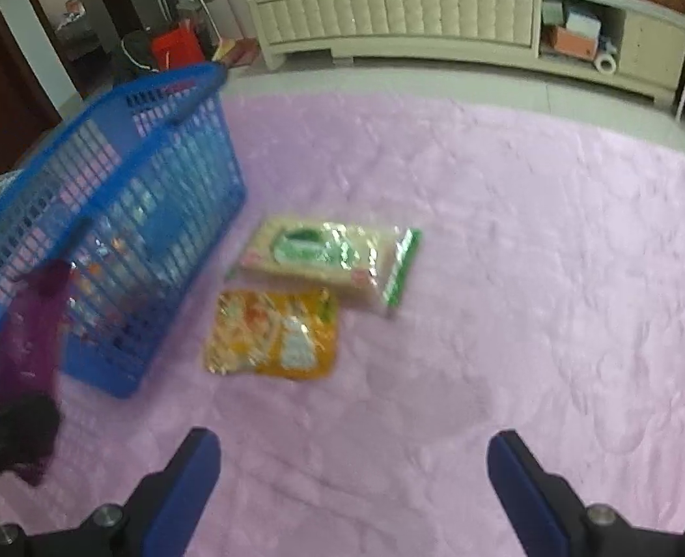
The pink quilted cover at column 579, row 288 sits 23.5 cm from the camera.
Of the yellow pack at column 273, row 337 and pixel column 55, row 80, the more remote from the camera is pixel column 55, row 80.
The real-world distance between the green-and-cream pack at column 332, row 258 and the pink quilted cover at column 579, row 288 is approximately 17.0 cm.
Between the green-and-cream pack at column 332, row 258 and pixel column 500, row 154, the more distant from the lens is pixel column 500, row 154.
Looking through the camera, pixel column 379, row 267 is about 26.1 cm away.
